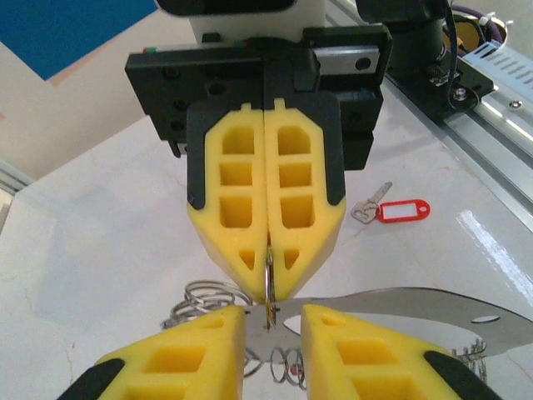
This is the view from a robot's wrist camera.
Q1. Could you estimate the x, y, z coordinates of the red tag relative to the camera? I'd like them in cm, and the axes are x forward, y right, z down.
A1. (31.0, 13.0, 1.0)

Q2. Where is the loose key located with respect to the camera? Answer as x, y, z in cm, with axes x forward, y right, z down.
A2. (33.0, 10.2, 0.5)

